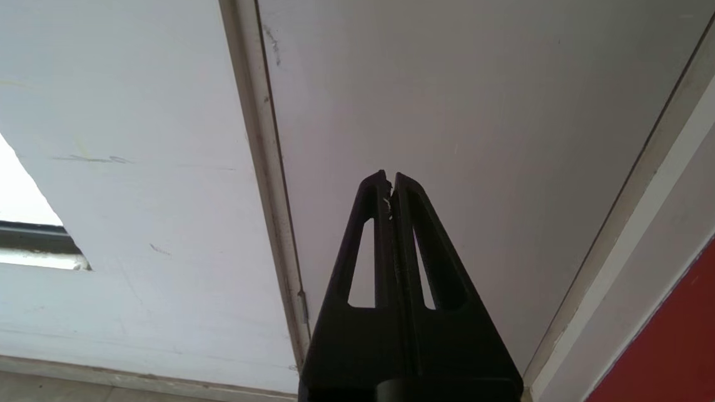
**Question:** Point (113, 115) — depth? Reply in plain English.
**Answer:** It's 0.576m away.

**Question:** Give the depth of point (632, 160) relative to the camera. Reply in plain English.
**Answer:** Approximately 0.557m.

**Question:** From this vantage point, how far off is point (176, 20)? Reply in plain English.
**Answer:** Roughly 0.478m.

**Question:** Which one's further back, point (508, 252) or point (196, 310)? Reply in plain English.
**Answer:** I think point (196, 310).

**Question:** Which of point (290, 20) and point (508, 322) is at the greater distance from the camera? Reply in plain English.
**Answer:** Point (508, 322) is more distant.

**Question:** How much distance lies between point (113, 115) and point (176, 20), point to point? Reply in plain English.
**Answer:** Close to 0.189m.

